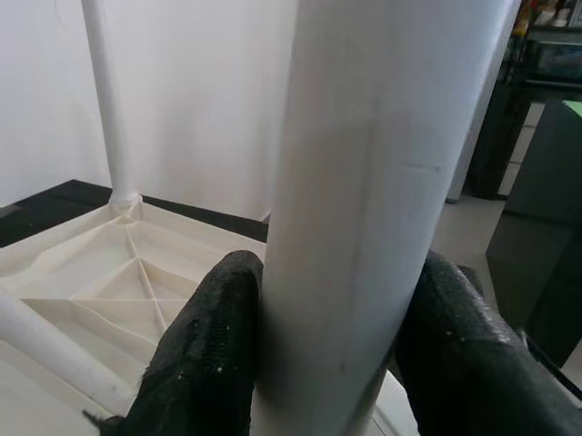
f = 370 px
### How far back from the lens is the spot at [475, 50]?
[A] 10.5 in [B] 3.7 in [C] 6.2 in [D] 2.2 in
D

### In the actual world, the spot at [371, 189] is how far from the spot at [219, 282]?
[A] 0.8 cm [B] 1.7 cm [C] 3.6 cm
C

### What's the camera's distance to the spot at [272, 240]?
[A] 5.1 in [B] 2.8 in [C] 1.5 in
B

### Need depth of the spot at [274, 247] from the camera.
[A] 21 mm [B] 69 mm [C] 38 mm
B

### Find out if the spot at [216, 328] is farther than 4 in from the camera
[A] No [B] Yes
A

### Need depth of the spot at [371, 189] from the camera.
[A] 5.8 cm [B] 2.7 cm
A

